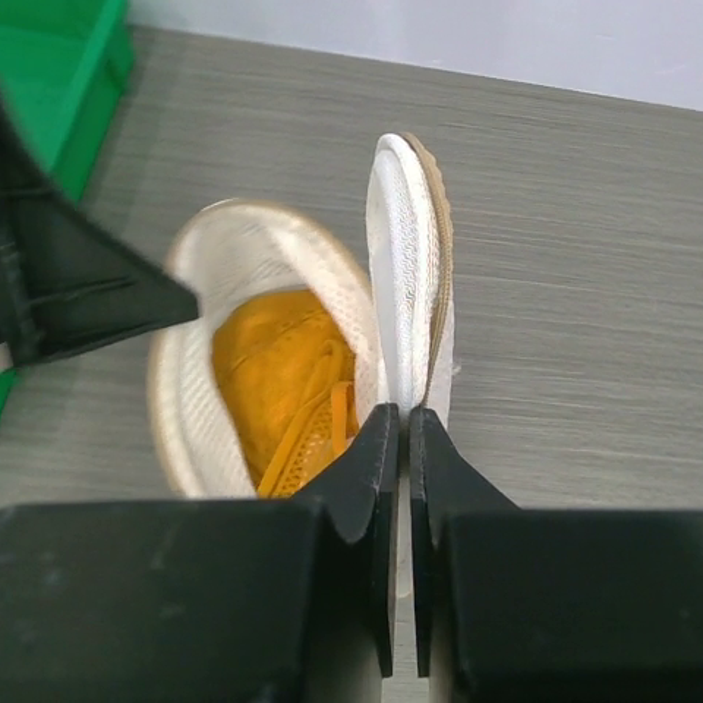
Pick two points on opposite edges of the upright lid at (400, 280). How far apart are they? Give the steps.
Real span ≈ 2.3 cm
Endpoints: (371, 282), (451, 279)
Span in pixels = √((451 - 371)² + (282 - 279)²) = 80 px
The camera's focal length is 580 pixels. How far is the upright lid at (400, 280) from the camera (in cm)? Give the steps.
Distance from the camera = focal length × real span / span in pixels = 580 × 2.3 / 80 = 16.7 cm
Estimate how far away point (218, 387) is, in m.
0.329
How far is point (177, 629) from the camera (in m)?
0.030
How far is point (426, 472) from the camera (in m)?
0.097
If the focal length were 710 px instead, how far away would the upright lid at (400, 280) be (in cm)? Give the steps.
Distance from the camera = focal length × real span / span in pixels = 710 × 2.3 / 80 = 20.4 cm
